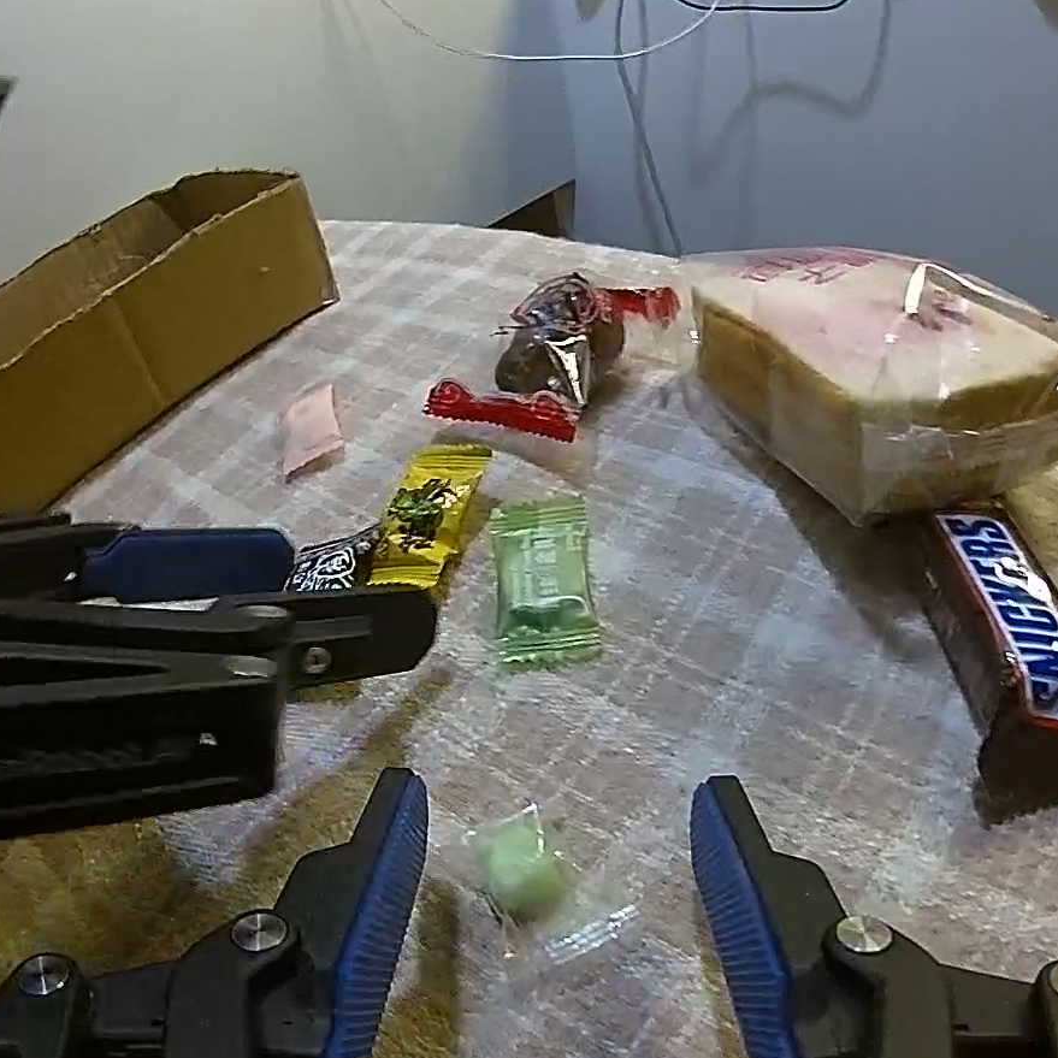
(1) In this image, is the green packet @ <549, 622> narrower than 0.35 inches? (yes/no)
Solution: No.
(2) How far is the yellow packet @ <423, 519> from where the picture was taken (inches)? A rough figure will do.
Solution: Somewhere near 8 inches.
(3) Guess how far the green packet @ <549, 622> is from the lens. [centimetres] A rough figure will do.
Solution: 17 centimetres.
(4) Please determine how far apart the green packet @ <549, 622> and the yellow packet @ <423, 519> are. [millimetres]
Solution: It's about 46 millimetres.
